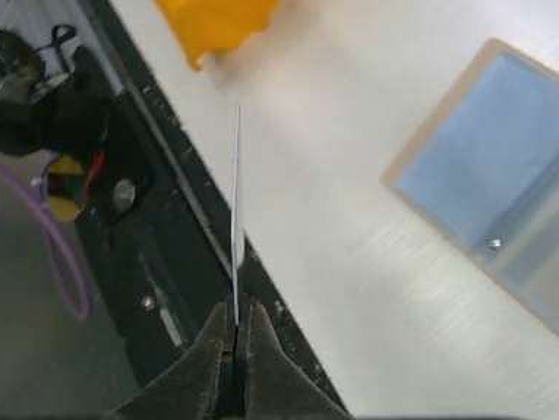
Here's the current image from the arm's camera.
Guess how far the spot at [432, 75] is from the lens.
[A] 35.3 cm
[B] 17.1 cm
A
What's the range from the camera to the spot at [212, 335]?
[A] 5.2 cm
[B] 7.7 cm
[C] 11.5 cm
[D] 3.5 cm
C
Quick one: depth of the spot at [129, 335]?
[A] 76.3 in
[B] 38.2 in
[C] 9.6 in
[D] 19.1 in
D
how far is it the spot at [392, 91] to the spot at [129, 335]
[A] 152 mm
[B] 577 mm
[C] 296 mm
C
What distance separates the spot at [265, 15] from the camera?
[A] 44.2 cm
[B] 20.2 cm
A
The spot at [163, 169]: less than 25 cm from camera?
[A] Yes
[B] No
B
